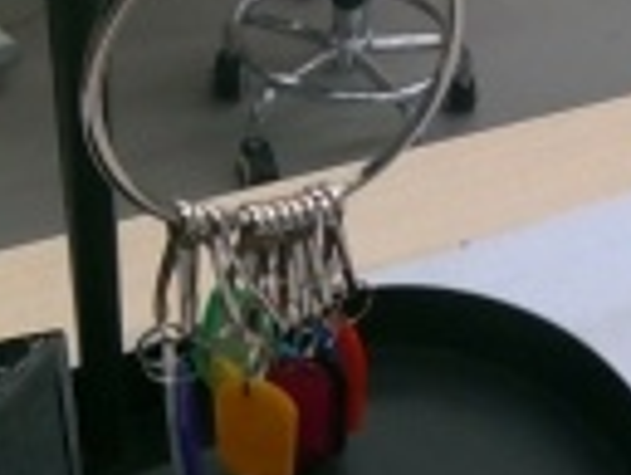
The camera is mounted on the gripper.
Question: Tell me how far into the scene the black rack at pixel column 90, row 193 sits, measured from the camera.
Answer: The black rack at pixel column 90, row 193 sits about 26.2 cm away.

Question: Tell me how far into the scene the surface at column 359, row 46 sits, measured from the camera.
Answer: The surface at column 359, row 46 sits about 155.0 cm away.

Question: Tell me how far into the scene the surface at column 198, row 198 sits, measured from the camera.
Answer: The surface at column 198, row 198 sits about 144.8 cm away.

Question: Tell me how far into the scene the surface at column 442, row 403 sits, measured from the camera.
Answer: The surface at column 442, row 403 sits about 35.8 cm away.

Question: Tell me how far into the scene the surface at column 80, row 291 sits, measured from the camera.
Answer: The surface at column 80, row 291 sits about 28.3 cm away.

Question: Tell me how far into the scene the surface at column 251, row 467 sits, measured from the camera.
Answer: The surface at column 251, row 467 sits about 30.3 cm away.

